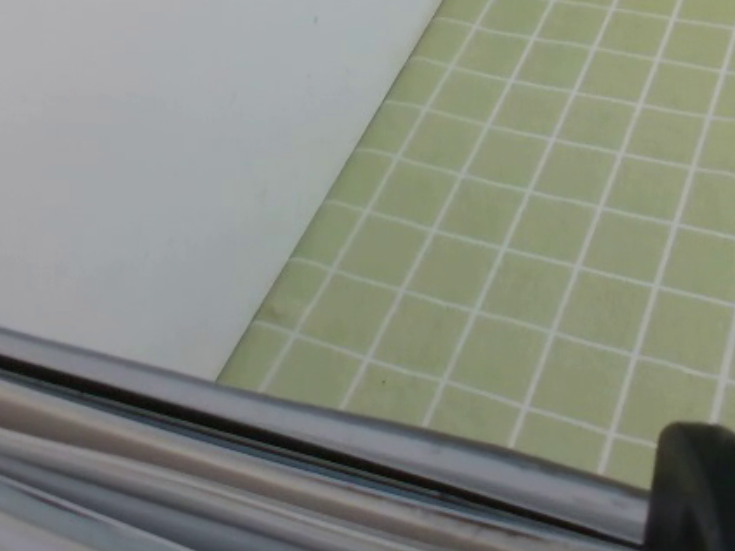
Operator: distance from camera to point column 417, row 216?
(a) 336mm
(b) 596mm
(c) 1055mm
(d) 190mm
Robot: (b) 596mm
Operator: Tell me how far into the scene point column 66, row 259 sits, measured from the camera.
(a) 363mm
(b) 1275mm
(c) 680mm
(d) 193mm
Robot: (a) 363mm
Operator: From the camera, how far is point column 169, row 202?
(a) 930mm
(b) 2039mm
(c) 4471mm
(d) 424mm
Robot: (d) 424mm
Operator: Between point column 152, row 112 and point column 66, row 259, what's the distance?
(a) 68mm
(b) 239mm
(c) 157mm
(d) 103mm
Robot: (a) 68mm
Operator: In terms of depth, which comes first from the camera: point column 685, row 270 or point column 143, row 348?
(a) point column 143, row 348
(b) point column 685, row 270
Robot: (a) point column 143, row 348
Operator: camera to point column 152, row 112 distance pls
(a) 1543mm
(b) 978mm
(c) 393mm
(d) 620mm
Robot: (c) 393mm
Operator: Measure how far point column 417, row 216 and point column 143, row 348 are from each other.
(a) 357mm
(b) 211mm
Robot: (b) 211mm
